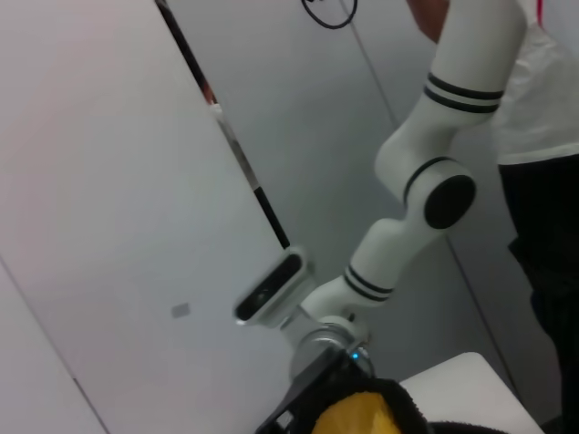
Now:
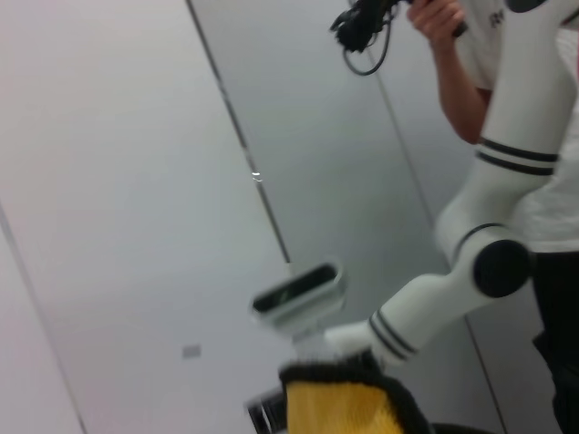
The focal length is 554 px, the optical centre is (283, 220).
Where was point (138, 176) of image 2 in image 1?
[98, 145]
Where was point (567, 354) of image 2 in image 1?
[541, 258]
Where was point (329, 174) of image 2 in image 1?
[295, 106]
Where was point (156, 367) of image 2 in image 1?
[149, 330]
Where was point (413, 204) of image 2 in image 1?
[382, 126]
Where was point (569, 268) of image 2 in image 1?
[538, 178]
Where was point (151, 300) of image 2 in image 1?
[134, 267]
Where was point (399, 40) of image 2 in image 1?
out of view
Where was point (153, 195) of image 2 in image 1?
[117, 162]
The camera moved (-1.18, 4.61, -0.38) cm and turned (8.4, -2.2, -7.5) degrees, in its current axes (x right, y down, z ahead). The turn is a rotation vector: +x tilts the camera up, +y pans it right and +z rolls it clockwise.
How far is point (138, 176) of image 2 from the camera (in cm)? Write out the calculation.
Match in image 1: (98, 145)
Lens distortion: small
With the camera's turn undone = (98, 145) rotated by (-8.4, 2.2, 7.5) degrees = (129, 205)
Parallax in y = 205 − 176 = 29 px
Pixels from centre = 205 − 220 = -15 px
Depth = (focal length × move down − pixels from centre × move ahead) / parallax = (554 × 4.61 − (-15) × (-0.38)) / 29 = (2553.94 − 5.7) / 29 = 2548.24 / 29 = 87.9 cm
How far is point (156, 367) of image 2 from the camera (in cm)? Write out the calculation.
Match in image 1: (149, 330)
Lens distortion: small
With the camera's turn undone = (149, 330) rotated by (-8.4, 2.2, 7.5) degrees = (148, 398)
Parallax in y = 398 − 367 = 31 px
Pixels from centre = 398 − 220 = 178 px
Depth = (focal length × move down − pixels from centre × move ahead) / parallax = (554 × 4.61 − 178 × (-0.38)) / 31 = (2553.94 − (-67.64)) / 31 = 2621.58 / 31 = 84.6 cm
